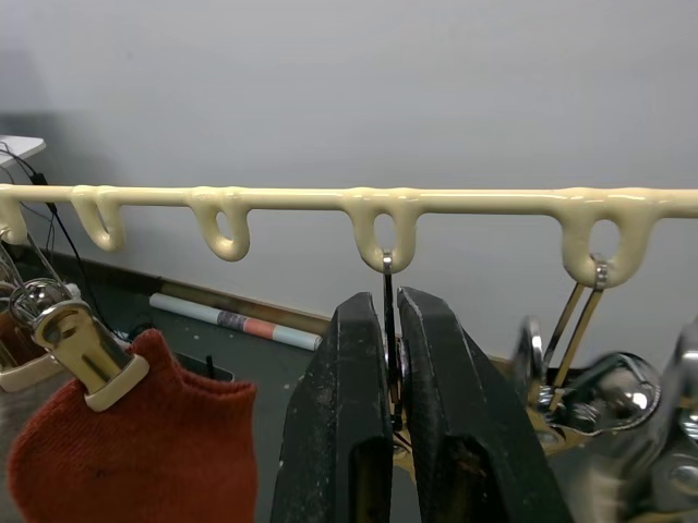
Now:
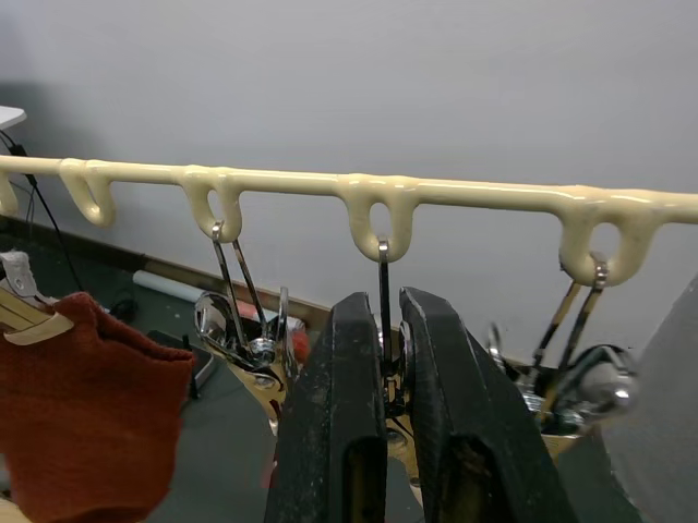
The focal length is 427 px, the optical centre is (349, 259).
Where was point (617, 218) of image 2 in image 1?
on the gripper
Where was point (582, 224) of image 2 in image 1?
on the gripper
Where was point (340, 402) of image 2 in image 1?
on the gripper
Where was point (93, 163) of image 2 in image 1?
moved
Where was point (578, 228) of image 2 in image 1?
on the gripper
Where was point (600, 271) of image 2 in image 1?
on the gripper
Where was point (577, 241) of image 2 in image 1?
on the gripper
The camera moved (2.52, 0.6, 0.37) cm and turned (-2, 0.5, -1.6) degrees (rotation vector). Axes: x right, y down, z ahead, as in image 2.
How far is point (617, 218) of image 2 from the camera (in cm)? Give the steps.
Same point in image 1: it moves with the camera, so can't triangulate
Estimated depth ≈ 9.8 cm
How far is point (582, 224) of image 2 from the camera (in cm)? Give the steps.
Same point in image 1: it moves with the camera, so can't triangulate
Estimated depth ≈ 10.0 cm
